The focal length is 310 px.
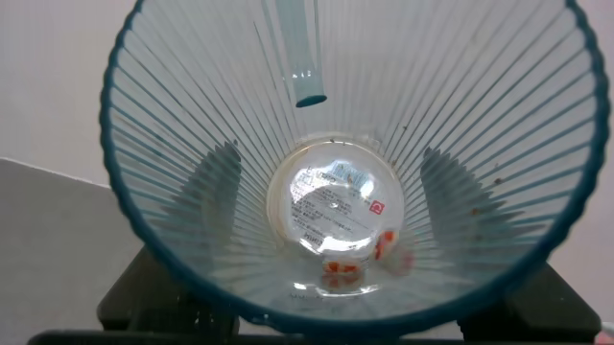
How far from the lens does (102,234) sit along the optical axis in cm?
59.7

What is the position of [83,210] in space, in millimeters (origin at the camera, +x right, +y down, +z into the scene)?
(-459, 82, 649)

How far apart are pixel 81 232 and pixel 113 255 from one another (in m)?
0.107

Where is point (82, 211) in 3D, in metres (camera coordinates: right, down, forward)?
(-0.461, 0.084, 0.647)

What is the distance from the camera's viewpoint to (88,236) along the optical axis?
23.35 inches

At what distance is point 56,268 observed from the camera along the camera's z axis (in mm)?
538

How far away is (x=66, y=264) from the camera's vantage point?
0.543 m

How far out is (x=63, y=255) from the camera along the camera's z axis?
0.560 meters

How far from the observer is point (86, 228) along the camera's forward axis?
0.609 m

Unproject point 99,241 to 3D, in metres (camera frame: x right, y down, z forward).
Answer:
(-0.382, 0.134, 0.582)

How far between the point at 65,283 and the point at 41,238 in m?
0.141

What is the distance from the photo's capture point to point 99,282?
51.6 centimetres

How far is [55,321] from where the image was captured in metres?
0.466

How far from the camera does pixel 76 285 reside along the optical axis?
0.512 metres
